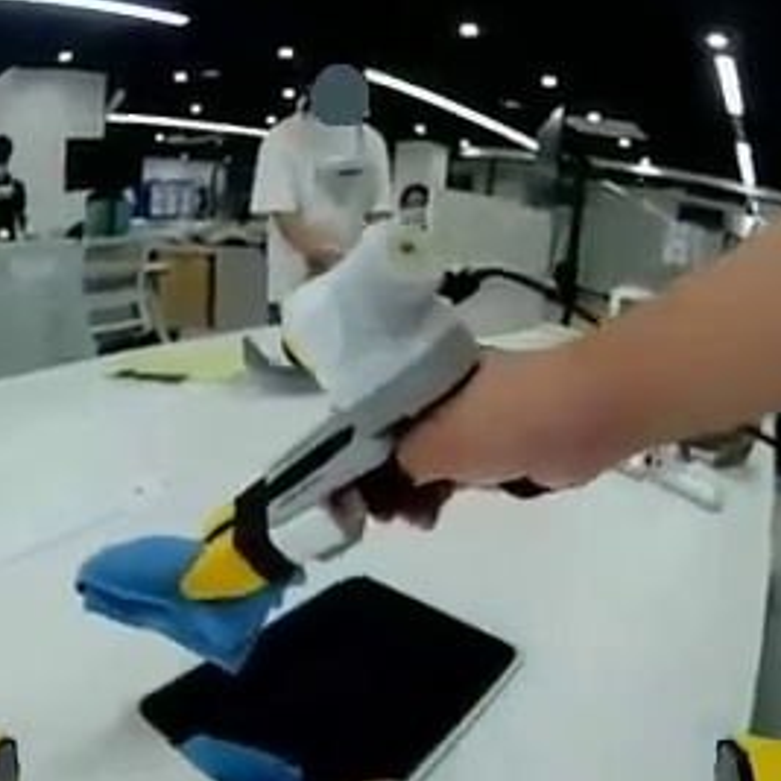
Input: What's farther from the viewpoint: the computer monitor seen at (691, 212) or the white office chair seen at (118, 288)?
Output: the computer monitor
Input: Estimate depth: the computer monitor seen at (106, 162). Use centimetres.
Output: 356.6 centimeters
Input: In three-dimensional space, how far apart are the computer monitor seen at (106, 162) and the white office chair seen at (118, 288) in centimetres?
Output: 131.8 centimeters
